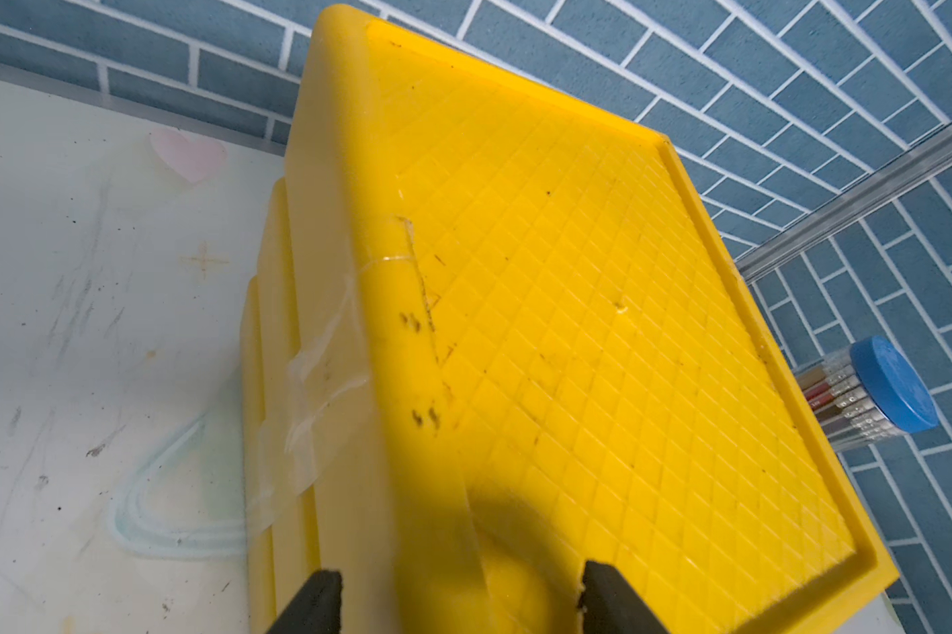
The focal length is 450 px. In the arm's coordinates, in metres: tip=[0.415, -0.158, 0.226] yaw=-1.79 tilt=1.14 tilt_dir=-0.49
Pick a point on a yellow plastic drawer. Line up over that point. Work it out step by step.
Yellow plastic drawer: pixel (537, 403)
Where the gripper would land: (462, 572)
Offset right in the image ~ 0.019 m
Offset up in the image ~ 0.037 m
Image right, in the arm's axes = (cos(yaw), sin(yaw)) = (cos(-1.79), sin(-1.79)) = (-0.217, -0.976)
Image up, in the arm's axes = (-sin(yaw), cos(yaw)) = (0.976, -0.217)
Move = offset right * image right + offset up * image up = 0.019 * (-0.217, -0.976) + 0.037 * (0.976, -0.217) = (0.032, -0.027) m
Goal = tip + move = (0.415, -0.158) + (0.032, -0.027) = (0.447, -0.185) m
Distance to move = sqrt(0.032**2 + (-0.027)**2) = 0.042 m
Lined up to begin with (within 0.02 m)? 0.042 >= 0.02, so no
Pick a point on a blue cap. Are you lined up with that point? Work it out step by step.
Blue cap: pixel (895, 387)
Where the gripper would land: (462, 572)
Offset right in the image ~ 0.349 m
Offset up in the image ~ 0.126 m
Image right, in the arm's axes = (cos(yaw), sin(yaw)) = (cos(-1.79), sin(-1.79)) = (-0.217, -0.976)
Image up, in the arm's axes = (-sin(yaw), cos(yaw)) = (0.976, -0.217)
Move = offset right * image right + offset up * image up = 0.349 * (-0.217, -0.976) + 0.126 * (0.976, -0.217) = (0.047, -0.368) m
Goal = tip + move = (0.415, -0.158) + (0.047, -0.368) = (0.462, -0.526) m
Distance to move = sqrt(0.047**2 + (-0.368)**2) = 0.371 m
Lined up (within 0.02 m)? 0.371 >= 0.02, so no
